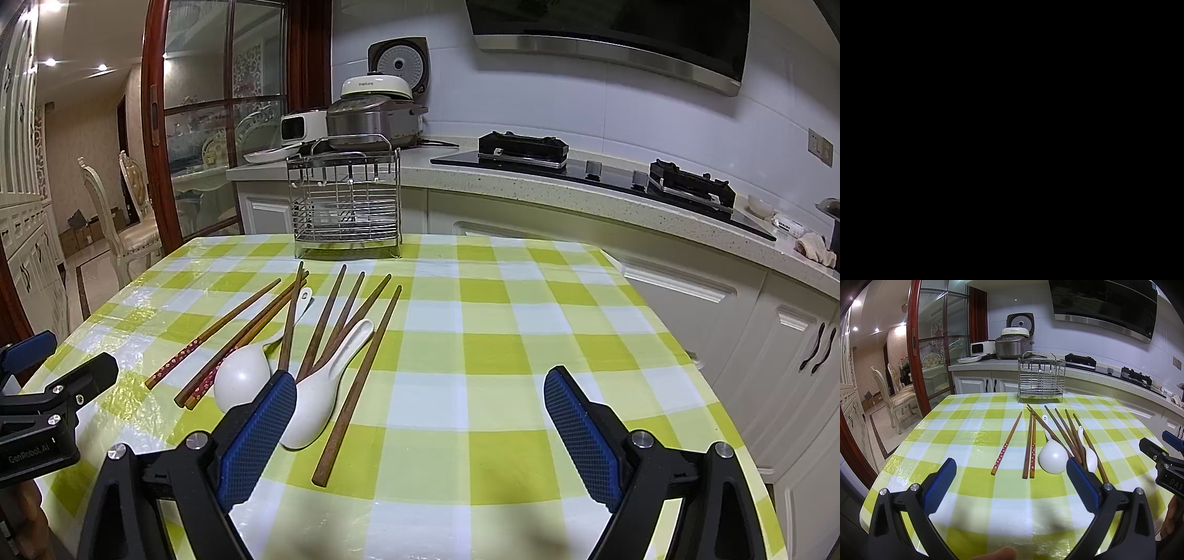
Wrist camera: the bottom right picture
Work out which of the small white spoon @ [1089, 452] and the green-and-white checked tablecloth @ [973, 435] is closer to the camera. Answer in JSON. Answer: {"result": "small white spoon"}
How far away does the single flower-patterned chopstick @ [1006, 445] sit from the point where this was shot? (Unit: mm) No need to be exact. Answer in JSON. Answer: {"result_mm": 271}
farther from camera: the point at [1045, 461] than the point at [1062, 530]? Answer in JSON. Answer: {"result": true}
Which is more close to camera, the large white spoon @ [1052, 457] or the point at [1021, 385]? Answer in JSON. Answer: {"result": "large white spoon @ [1052, 457]"}
